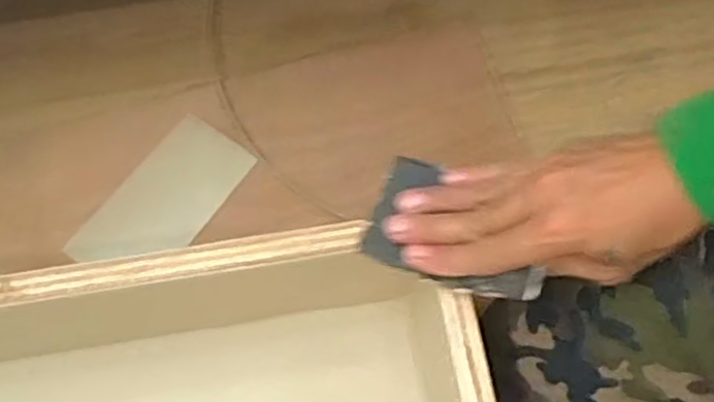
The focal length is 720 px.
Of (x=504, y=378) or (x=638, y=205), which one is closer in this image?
(x=638, y=205)

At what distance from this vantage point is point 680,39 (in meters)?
0.731

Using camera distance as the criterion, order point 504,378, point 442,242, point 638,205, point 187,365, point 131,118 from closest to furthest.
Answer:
point 638,205
point 442,242
point 504,378
point 187,365
point 131,118

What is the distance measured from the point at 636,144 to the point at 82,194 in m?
0.464

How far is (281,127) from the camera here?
2.169 ft

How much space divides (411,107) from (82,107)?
30.8cm

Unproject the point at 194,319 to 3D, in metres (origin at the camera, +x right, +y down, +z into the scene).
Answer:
(-0.133, 0.097, 0.590)

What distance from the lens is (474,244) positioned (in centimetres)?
43.7

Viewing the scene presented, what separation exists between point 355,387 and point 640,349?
226 mm

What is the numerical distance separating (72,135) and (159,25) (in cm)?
13.8

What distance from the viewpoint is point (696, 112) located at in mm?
389

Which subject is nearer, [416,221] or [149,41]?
[416,221]

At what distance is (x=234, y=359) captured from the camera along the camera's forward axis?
1.912 feet

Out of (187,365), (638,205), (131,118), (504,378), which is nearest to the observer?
(638,205)

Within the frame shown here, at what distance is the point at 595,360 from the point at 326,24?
41.3cm

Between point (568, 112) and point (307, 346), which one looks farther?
point (568, 112)

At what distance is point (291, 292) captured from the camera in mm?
595

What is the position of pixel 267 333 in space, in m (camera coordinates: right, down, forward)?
(-0.073, 0.108, 0.588)

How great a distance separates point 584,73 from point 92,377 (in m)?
0.530

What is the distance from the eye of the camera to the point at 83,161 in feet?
2.141

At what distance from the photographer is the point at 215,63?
2.271 ft

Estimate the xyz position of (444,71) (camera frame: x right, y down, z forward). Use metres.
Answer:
(0.084, -0.125, 0.696)

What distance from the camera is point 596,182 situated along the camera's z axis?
15.73 inches
